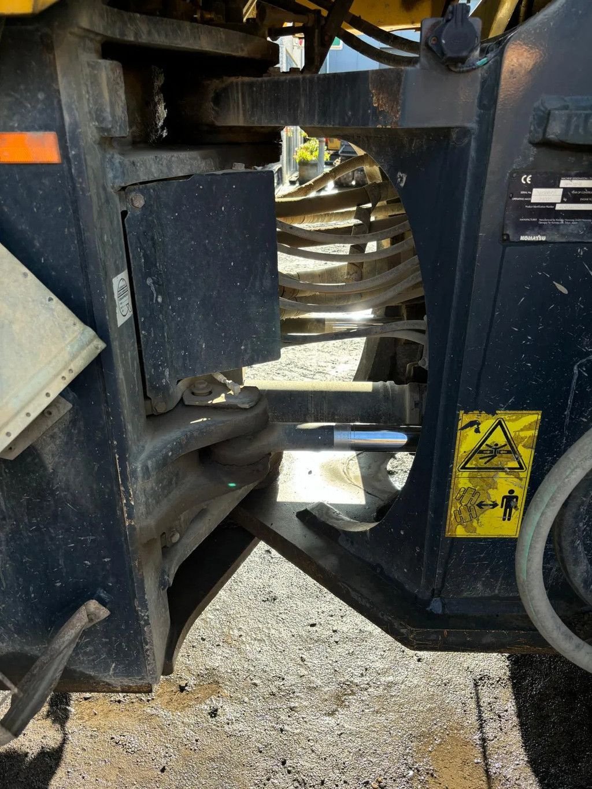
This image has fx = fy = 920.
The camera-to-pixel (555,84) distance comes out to 1.4 m.
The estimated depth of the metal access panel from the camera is 1.5 m.
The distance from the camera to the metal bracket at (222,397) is 1.7 m.
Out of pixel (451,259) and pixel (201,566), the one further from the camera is pixel (201,566).
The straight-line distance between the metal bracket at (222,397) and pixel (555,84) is 0.8 m.
